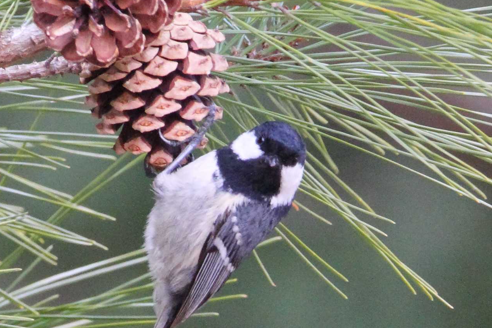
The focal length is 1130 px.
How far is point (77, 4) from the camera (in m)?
0.312
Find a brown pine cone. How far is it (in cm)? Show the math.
Position in the image: (159, 90)
Opposite edges: (114, 149), (215, 30)
Span in the image = sqrt((215 - 114)^2 + (149 - 30)^2) = 156 px
Real span: about 4.7 cm
Distance from the camera = focal length * real span / span in the image = 1130 * 4.7 / 156 = 34.0 cm
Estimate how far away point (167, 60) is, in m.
0.338
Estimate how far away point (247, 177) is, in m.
0.444
